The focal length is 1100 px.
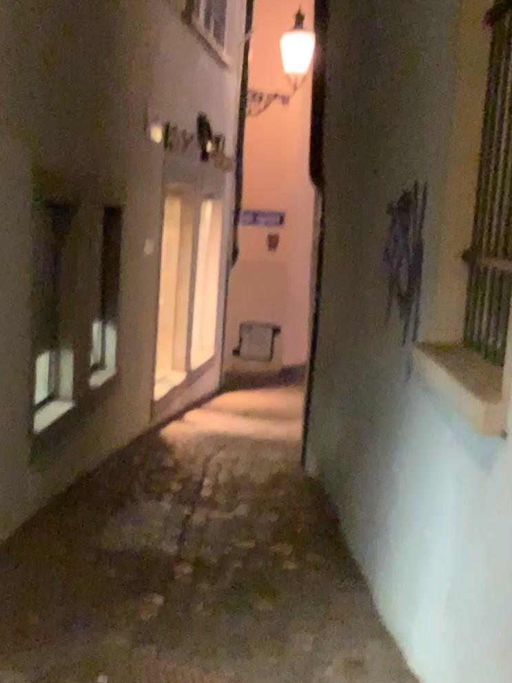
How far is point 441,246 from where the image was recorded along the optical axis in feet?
13.2

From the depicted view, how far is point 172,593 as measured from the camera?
477 centimetres

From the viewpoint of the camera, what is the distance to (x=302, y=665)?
12.9 ft

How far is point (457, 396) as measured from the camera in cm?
335

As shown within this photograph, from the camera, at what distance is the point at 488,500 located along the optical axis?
2926 mm

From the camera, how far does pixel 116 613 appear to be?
4.41m

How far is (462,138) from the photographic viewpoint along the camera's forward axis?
3.88 meters
